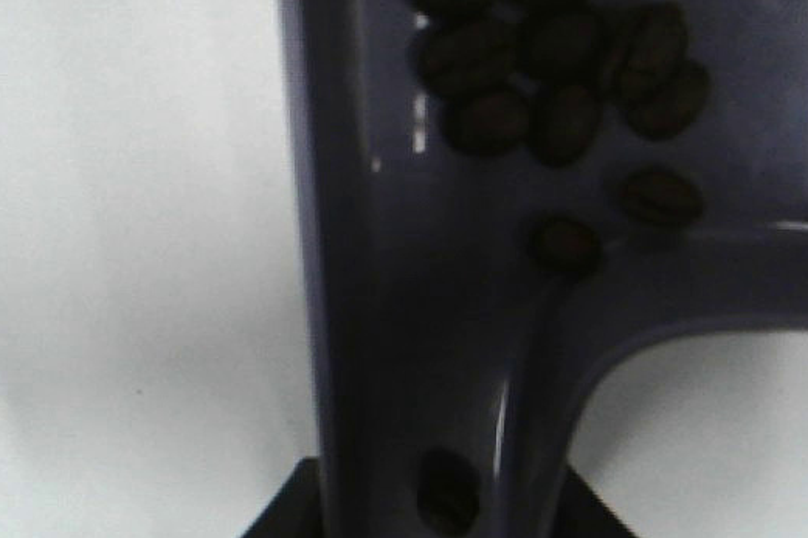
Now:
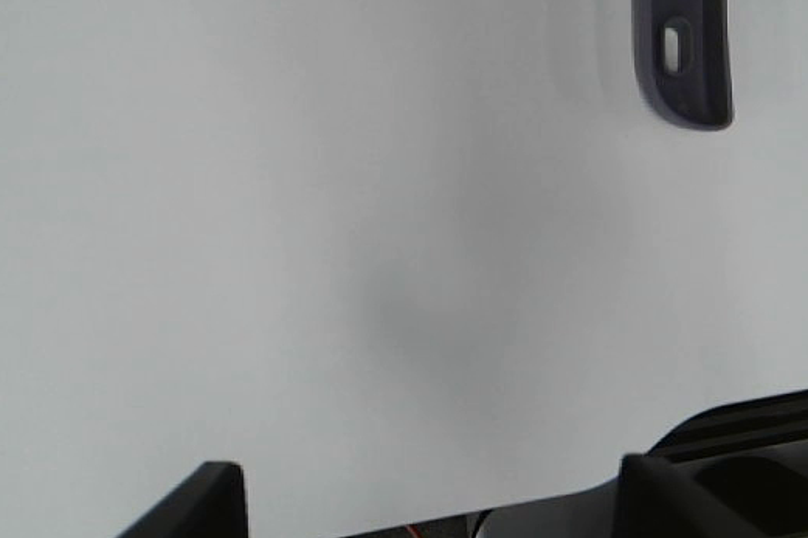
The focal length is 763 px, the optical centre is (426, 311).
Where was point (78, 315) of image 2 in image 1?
out of view
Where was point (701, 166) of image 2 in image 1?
out of view
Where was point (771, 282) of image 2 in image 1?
out of view
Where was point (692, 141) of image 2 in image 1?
out of view
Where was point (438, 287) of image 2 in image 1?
out of view
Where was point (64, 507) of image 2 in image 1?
out of view
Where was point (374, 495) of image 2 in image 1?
out of view
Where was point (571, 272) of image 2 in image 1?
out of view
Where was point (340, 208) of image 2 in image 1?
out of view
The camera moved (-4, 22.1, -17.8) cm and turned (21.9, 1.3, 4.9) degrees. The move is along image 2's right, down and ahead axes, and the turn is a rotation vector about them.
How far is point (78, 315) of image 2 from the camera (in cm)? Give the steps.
Same point in image 1: out of view, so can't triangulate
Depth ≈ 30.9 cm
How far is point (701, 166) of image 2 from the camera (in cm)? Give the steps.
Same point in image 1: out of view, so can't triangulate
Depth ≈ 29.6 cm
